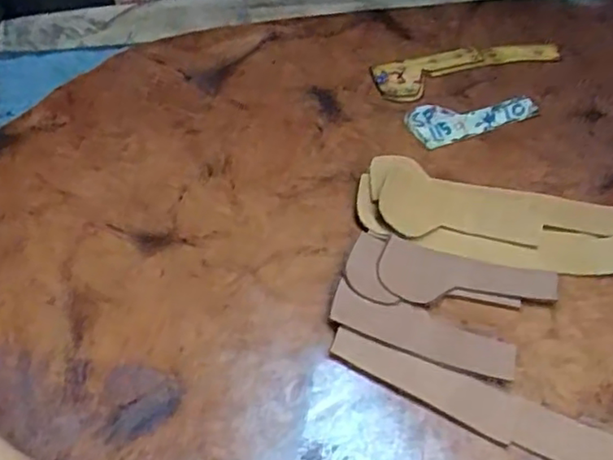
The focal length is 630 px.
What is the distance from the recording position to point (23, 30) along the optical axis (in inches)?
26.86

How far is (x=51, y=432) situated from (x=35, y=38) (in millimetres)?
457

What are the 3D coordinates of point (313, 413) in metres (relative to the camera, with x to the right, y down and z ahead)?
(0.005, 0.121, 0.416)

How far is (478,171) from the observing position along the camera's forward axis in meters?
0.548

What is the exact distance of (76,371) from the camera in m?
0.424

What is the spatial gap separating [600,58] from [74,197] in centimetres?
53.6

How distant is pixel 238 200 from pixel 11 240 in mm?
178

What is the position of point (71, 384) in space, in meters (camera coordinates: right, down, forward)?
(-0.155, 0.102, 0.418)

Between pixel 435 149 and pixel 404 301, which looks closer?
pixel 404 301

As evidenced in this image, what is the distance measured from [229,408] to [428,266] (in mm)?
181

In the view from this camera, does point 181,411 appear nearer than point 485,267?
Yes

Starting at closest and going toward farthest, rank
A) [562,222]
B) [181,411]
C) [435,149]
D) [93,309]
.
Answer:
[181,411] → [93,309] → [562,222] → [435,149]

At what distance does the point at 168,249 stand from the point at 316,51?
0.278 meters

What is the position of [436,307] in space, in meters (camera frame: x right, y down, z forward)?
(0.095, 0.057, 0.463)

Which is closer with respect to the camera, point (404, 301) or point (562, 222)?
point (404, 301)

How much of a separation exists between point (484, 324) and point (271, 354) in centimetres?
15.6

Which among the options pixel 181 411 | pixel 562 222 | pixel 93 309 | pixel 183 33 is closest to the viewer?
pixel 181 411

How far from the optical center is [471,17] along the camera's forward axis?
688 mm

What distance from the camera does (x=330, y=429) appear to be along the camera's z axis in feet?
1.345

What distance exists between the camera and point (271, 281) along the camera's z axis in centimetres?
48.0

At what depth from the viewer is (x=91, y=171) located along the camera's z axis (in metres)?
0.541

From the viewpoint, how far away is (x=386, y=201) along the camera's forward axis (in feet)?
1.664

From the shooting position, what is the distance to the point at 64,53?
63.6 centimetres
